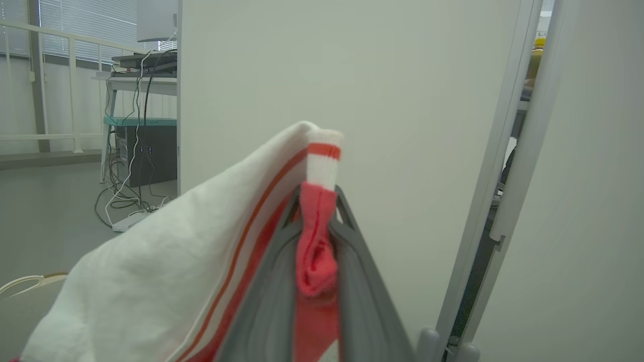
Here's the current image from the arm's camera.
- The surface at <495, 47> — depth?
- 40.6cm
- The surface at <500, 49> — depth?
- 40.3cm
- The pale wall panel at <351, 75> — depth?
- 58.7cm
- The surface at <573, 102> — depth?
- 40.9cm
